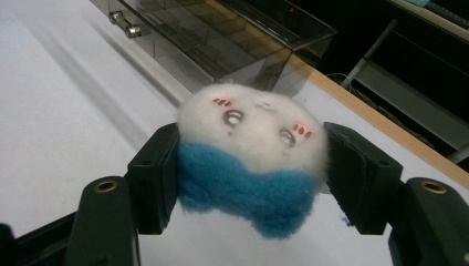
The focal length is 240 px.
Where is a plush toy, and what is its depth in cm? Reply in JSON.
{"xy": [251, 157], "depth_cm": 7.6}
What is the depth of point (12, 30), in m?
0.276
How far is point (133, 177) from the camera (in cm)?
6.7
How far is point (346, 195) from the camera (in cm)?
8.0
